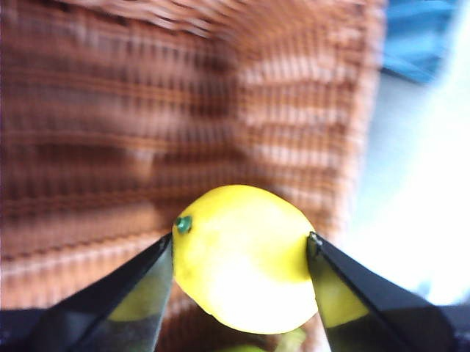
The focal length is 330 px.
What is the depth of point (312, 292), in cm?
12.3
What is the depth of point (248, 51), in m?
0.17
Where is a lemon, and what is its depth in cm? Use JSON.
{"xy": [240, 236], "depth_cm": 12.0}
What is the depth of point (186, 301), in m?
0.18
